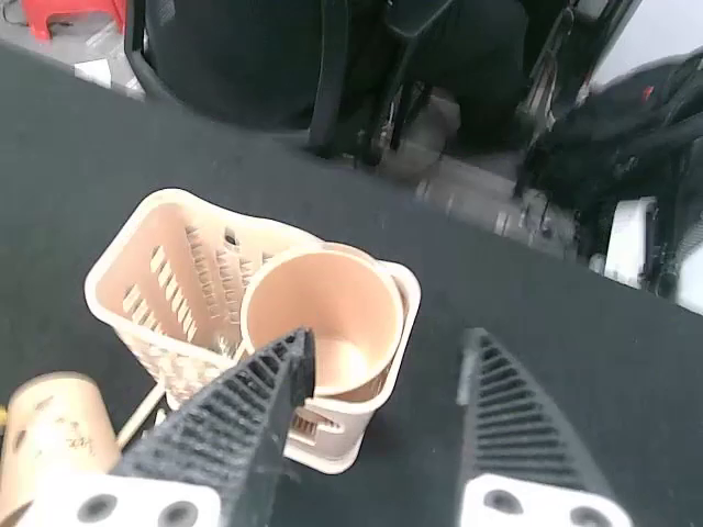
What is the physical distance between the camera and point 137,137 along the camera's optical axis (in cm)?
48.0

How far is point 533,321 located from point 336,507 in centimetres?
20.9

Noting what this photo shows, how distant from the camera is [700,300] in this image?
2.348ft

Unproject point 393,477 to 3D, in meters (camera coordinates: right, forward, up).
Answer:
(0.033, 0.343, -0.152)

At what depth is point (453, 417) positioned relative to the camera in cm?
36.6

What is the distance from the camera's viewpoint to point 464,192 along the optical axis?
124.4cm

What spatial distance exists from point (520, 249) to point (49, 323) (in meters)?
0.39

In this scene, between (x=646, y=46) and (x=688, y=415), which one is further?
(x=646, y=46)

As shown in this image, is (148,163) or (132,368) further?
(148,163)

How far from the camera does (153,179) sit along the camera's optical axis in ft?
1.50

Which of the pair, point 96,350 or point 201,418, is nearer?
point 201,418

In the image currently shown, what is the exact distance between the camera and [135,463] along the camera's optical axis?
0.08 meters

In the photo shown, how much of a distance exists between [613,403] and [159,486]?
38.7 cm

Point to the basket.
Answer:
(143, 275)

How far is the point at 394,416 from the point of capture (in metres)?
0.36

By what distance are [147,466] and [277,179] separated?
396 mm

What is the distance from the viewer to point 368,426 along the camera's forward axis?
0.36 meters

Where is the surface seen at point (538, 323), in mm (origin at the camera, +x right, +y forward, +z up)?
(157, 406, -55)
